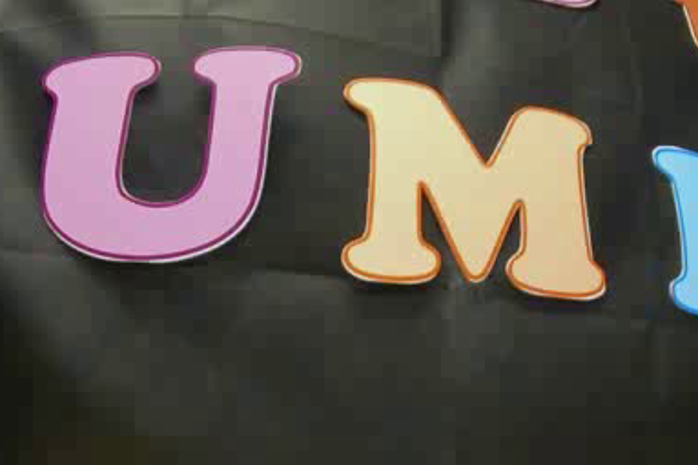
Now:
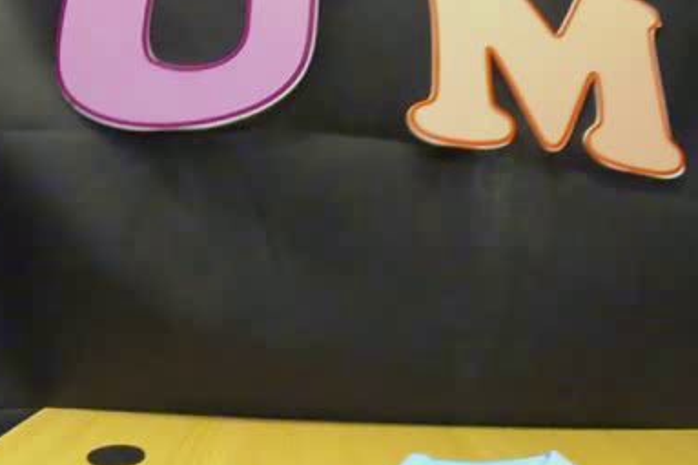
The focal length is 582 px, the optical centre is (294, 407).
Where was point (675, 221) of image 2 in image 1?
[596, 339]
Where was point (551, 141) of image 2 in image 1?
[474, 272]
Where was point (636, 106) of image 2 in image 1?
[560, 230]
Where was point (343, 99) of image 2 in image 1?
[289, 233]
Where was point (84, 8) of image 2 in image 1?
[67, 135]
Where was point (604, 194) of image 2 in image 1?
[526, 318]
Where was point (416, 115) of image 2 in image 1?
[350, 253]
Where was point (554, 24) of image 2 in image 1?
[485, 153]
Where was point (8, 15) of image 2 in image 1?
[1, 129]
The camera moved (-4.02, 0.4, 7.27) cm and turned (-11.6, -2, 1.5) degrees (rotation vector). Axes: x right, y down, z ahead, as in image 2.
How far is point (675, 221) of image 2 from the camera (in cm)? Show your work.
Same point in image 1: (596, 339)
Lens distortion: too large to triangulate
Estimated depth: about 50.4 cm
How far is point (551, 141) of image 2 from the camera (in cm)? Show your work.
Same point in image 1: (474, 272)
Lens distortion: too large to triangulate
Estimated depth: about 48.3 cm
